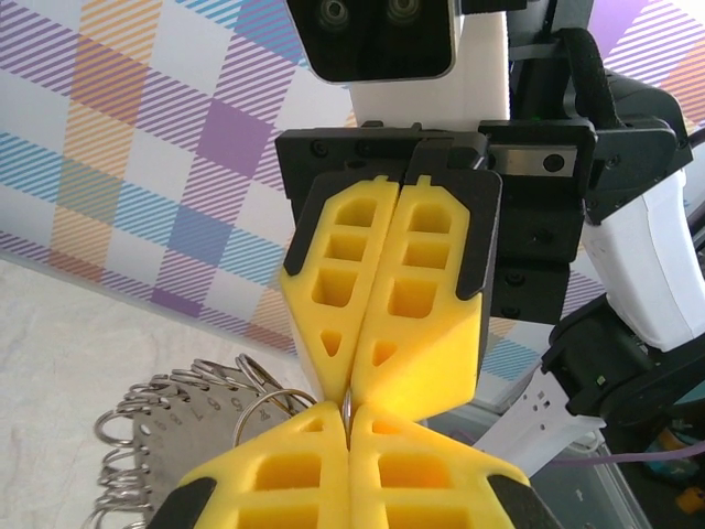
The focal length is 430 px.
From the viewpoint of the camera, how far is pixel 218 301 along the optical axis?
0.770 meters

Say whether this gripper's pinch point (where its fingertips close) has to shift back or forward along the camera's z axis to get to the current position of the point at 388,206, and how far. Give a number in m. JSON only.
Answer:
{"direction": "forward", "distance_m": 0.023}

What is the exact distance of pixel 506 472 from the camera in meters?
0.064

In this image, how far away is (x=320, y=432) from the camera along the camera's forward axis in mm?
77

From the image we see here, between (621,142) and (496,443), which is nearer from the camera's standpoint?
(621,142)

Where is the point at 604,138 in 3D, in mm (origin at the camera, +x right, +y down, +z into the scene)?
(115, -57, 191)

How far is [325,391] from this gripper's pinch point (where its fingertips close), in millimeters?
10

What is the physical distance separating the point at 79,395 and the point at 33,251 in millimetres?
321

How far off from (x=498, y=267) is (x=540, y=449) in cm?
35.2

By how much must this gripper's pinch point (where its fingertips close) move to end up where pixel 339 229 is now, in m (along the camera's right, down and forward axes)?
(-0.003, -0.045, 0.022)

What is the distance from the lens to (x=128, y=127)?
606mm

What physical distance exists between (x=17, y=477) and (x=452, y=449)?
547mm

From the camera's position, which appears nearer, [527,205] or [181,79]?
[527,205]

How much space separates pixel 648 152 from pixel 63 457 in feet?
1.944

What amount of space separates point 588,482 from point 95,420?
2.676 feet

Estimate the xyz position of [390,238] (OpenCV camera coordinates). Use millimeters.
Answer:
(11, -7, 110)

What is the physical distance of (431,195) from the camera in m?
0.115

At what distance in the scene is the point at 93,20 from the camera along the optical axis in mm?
534

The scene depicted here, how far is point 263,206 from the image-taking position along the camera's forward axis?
0.671 m

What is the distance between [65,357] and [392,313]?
60.7 centimetres

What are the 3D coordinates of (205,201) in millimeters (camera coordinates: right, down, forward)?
(-217, -100, 666)

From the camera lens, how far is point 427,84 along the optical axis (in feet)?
0.453

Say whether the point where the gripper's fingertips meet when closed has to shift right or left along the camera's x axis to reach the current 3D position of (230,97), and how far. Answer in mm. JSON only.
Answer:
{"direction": "left", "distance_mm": 157}

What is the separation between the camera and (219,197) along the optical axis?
0.664 metres

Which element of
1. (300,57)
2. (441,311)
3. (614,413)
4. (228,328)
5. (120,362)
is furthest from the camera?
(228,328)

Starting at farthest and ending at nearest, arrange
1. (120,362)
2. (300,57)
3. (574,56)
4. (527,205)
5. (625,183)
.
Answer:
(120,362) > (300,57) > (625,183) > (574,56) > (527,205)
